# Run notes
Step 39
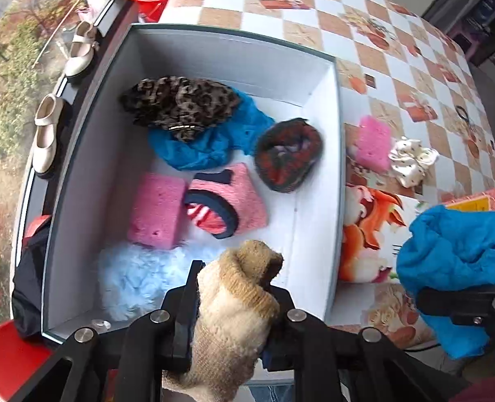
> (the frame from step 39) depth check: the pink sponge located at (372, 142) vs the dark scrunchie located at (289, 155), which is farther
The pink sponge
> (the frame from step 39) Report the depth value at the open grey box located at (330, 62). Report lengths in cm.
Roughly 21.0 centimeters
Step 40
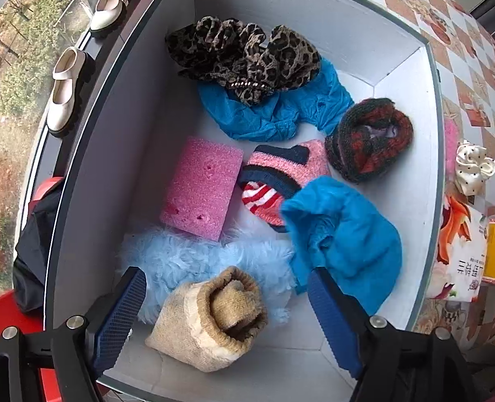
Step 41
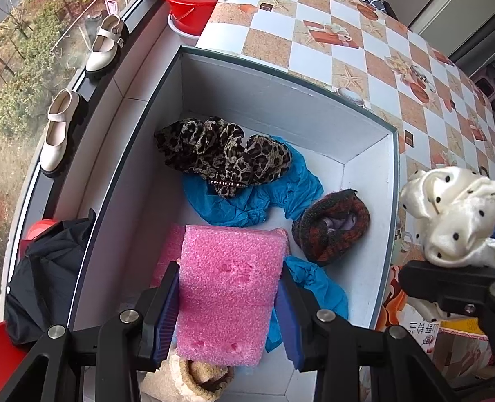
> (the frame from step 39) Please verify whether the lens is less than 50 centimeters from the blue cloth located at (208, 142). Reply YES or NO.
YES
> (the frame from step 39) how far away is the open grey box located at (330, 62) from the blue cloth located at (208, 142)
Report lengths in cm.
Roughly 15.1 centimeters
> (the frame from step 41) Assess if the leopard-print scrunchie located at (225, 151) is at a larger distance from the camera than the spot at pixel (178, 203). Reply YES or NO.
NO
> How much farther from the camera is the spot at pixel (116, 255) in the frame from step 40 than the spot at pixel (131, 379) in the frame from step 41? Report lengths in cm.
10.6 centimeters
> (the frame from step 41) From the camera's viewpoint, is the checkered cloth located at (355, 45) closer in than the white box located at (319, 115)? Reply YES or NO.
NO
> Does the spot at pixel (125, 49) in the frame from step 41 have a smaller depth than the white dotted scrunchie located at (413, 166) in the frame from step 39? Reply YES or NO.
NO
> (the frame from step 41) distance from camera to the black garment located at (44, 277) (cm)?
Roughly 31.9 centimeters
